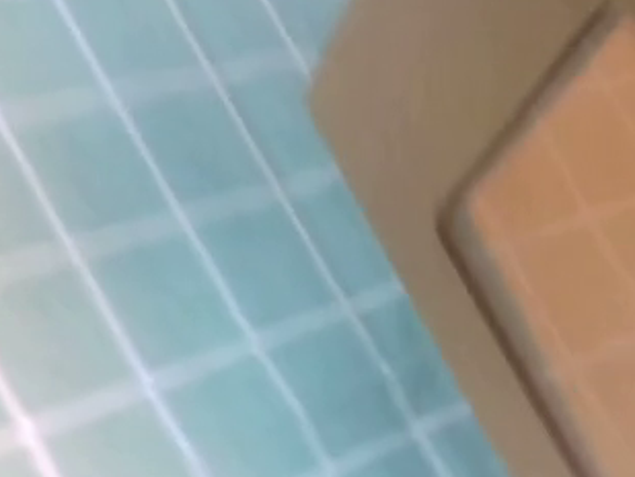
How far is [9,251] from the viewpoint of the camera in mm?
405

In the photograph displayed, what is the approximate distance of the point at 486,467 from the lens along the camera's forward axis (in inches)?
16.98

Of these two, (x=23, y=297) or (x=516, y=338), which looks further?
(x=23, y=297)

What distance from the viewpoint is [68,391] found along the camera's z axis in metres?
0.386

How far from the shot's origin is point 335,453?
0.411 metres

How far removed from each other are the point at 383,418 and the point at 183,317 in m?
0.076

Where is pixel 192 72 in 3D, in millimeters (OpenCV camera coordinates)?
(-46, -61, 474)

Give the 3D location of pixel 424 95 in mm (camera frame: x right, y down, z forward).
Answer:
(21, -28, 249)

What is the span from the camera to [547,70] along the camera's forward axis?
8.24 inches

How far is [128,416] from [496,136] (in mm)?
200

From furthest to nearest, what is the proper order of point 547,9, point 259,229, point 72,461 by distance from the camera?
point 259,229
point 72,461
point 547,9

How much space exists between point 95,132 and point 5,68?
3.6cm

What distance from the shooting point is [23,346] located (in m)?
0.389

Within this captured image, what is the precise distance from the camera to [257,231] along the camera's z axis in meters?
0.448

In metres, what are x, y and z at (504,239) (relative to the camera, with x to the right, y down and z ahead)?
(0.037, 0.000, 0.247)

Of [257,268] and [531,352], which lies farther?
[257,268]

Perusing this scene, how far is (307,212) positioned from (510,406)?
0.711ft

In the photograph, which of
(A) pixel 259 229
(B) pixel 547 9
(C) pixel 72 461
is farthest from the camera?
(A) pixel 259 229

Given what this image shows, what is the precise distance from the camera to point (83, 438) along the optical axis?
0.380m

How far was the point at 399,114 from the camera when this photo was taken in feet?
0.855

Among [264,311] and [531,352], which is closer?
[531,352]

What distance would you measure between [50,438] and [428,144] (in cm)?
17.8
